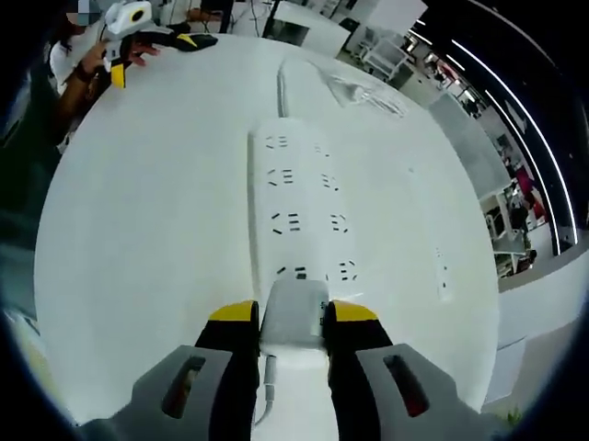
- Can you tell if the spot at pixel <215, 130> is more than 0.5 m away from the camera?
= no
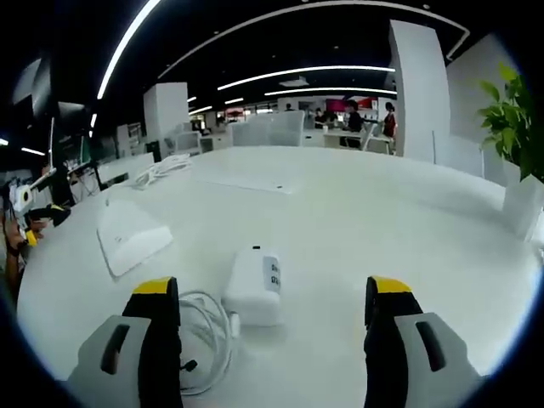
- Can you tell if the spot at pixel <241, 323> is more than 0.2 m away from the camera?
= no
